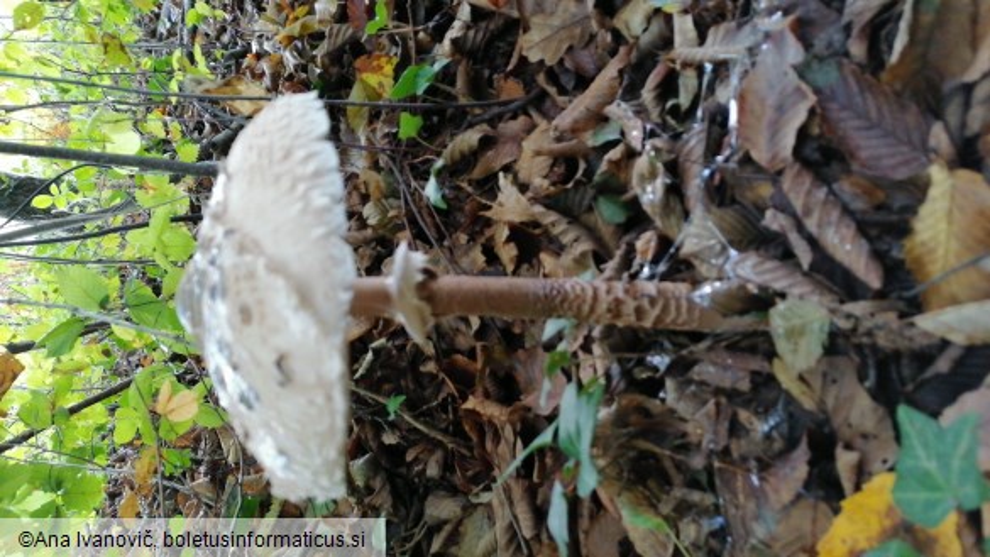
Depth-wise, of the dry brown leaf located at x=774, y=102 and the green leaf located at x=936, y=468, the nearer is the green leaf.
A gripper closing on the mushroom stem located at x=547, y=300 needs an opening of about two centimetres.
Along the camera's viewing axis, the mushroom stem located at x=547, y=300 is forty-three centimetres out.
